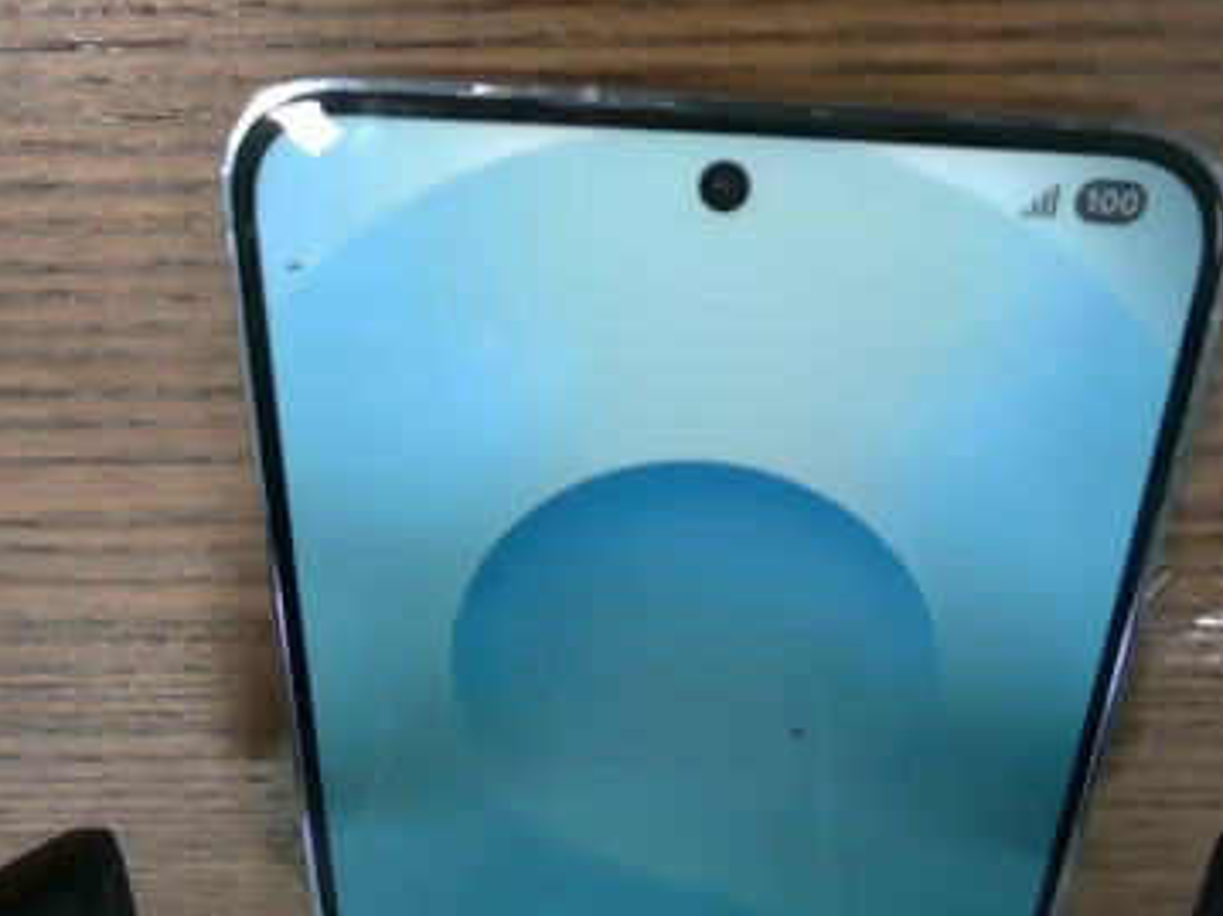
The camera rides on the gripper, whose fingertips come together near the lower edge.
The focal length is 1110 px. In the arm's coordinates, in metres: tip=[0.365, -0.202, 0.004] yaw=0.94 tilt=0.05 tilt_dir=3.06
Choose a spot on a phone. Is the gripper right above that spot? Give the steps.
Phone: at (727, 635)
Going straight down, the gripper lands at: (668, 841)
Error right in the picture ~ 0.005 m
Error up in the picture ~ 0.022 m
Picture right, in the arm's axes = (cos(yaw), sin(yaw)) = (cos(0.94), sin(0.94)) = (0.590, 0.808)
Picture up, in the arm's axes = (-sin(yaw), cos(yaw)) = (-0.808, 0.590)
Move = error right * picture right + error up * picture up = 0.005 * (0.590, 0.808) + 0.022 * (-0.808, 0.590) = (-0.015, 0.017) m
Goal = tip + move = (0.365, -0.202) + (-0.015, 0.017) = (0.350, -0.185) m
Length of the move = sqrt((-0.015)**2 + 0.017**2) = 0.023 m
Lined up (within 0.02 m)? 0.023 >= 0.02, so no
